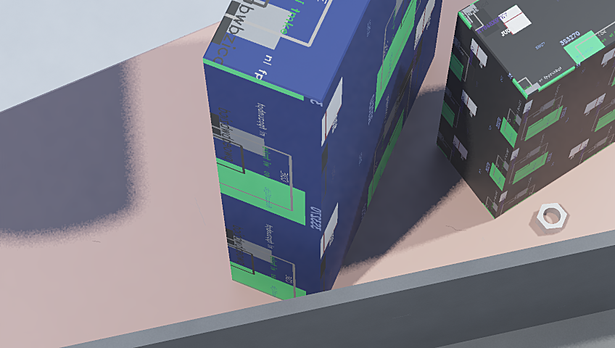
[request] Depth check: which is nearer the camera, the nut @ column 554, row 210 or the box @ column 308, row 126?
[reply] the box
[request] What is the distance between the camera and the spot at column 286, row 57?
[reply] 72.0 cm
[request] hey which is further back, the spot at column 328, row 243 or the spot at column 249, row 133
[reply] the spot at column 328, row 243
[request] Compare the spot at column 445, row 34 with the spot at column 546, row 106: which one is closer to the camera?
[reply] the spot at column 546, row 106
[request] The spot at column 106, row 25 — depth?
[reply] 209.7 cm
